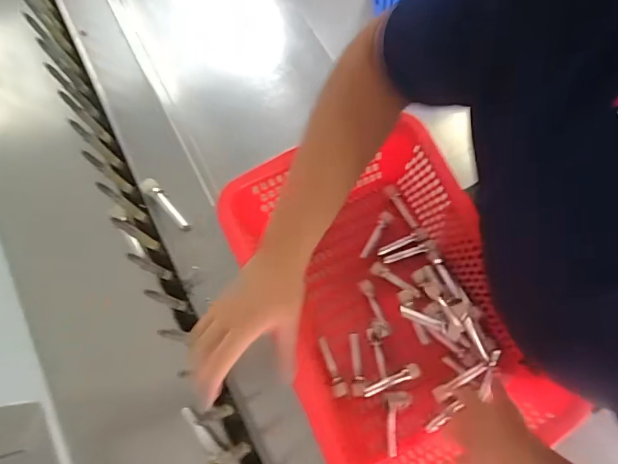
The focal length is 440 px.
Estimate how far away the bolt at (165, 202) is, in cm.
67.4
